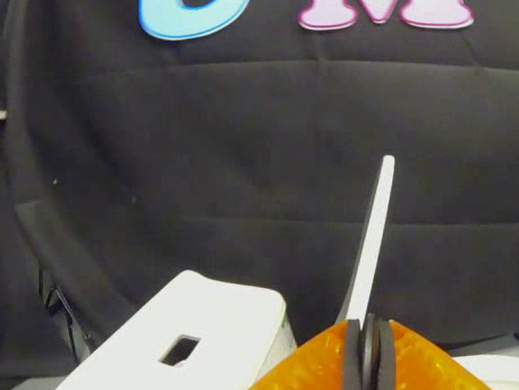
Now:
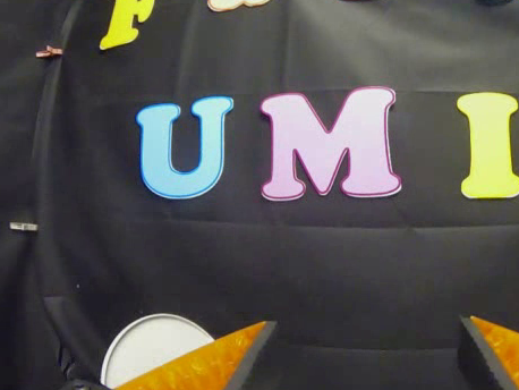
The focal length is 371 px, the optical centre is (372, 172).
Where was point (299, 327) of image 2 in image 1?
[336, 195]
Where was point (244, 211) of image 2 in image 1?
[275, 48]
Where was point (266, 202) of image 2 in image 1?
[306, 33]
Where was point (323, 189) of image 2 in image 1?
[379, 17]
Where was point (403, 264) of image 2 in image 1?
[472, 113]
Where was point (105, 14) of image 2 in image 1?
out of view
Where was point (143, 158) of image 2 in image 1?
[143, 0]
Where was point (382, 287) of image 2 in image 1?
[446, 139]
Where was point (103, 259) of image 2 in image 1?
[85, 134]
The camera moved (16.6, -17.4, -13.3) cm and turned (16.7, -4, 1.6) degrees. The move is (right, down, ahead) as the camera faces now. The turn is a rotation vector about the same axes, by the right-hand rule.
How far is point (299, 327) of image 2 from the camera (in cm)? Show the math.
In image 1: (336, 195)
Lens distortion: too large to triangulate
Depth: about 80.6 cm
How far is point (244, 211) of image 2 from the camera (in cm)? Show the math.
In image 1: (275, 48)
Lens distortion: too large to triangulate
Depth: about 85.8 cm
